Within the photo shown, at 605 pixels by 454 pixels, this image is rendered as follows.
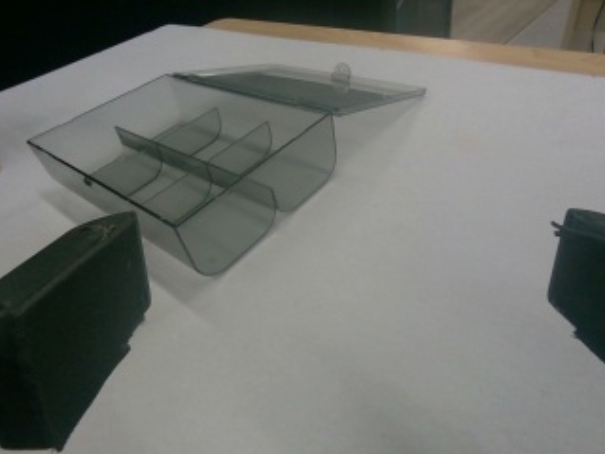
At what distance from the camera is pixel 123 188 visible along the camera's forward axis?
0.305 meters

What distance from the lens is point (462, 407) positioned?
6.00 inches

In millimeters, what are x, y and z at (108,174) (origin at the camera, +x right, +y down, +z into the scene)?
(-151, -41, 327)

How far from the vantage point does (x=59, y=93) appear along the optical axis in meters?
0.499

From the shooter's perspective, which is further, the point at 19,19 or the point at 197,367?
the point at 19,19

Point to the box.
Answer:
[205, 159]

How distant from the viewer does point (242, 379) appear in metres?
0.178

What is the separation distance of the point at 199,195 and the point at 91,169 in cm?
11.4

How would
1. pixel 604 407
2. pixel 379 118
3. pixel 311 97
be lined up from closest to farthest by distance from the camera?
pixel 604 407, pixel 379 118, pixel 311 97

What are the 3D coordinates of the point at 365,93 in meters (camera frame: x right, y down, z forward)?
(0.056, -0.116, 0.356)

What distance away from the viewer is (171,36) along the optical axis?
23.96 inches

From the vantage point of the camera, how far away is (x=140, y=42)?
2.002 ft

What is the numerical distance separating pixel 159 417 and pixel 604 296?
166 mm

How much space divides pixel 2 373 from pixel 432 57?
427 mm

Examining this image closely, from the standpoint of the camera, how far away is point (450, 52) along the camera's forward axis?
1.491 feet

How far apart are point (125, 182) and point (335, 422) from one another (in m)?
0.237

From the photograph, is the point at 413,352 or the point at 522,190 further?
the point at 522,190

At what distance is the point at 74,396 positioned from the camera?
63 mm
